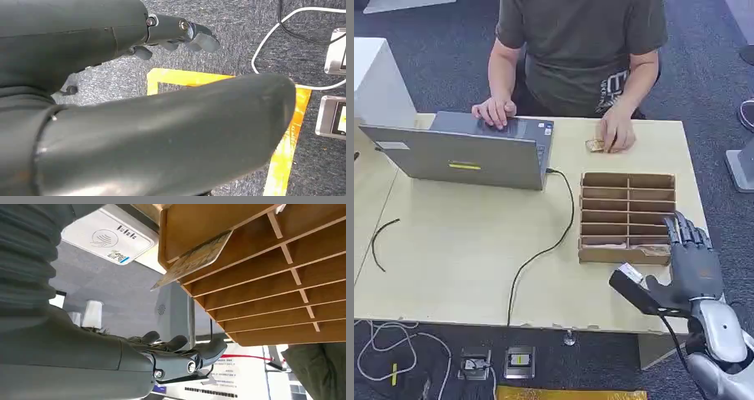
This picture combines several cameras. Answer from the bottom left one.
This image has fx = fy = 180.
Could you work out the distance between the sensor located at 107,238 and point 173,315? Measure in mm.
1161 millimetres.
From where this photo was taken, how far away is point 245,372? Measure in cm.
500.3 centimetres.
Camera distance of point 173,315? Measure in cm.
135.4 centimetres.
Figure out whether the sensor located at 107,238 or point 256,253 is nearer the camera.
Point 256,253.
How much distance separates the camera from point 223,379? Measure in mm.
5378 millimetres.
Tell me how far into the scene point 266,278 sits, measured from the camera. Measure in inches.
7.2 inches.
